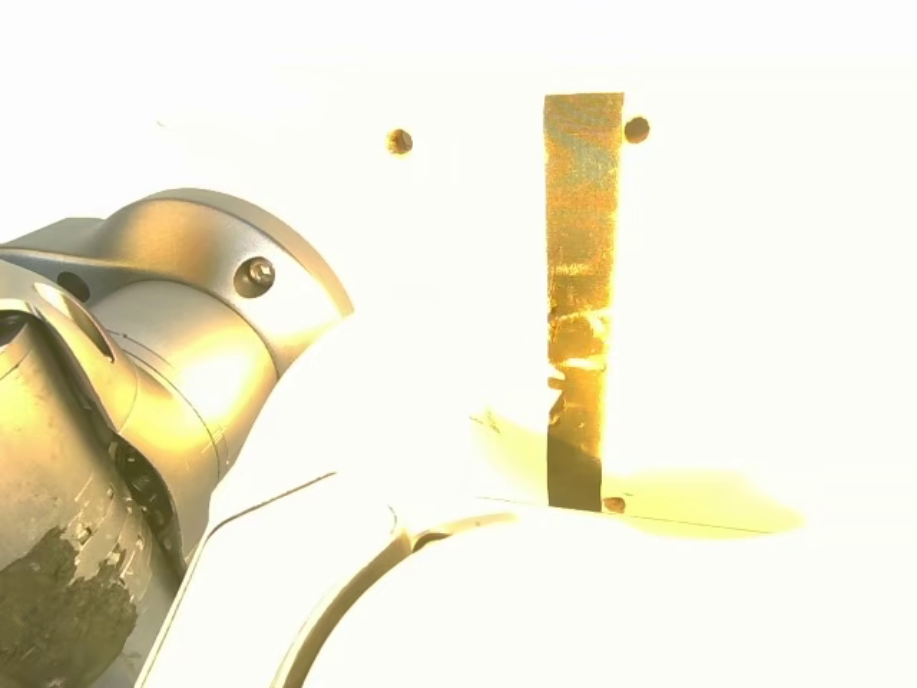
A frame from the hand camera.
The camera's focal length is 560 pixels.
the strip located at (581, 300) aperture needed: 1.9 centimetres
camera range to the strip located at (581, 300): 17.3 centimetres
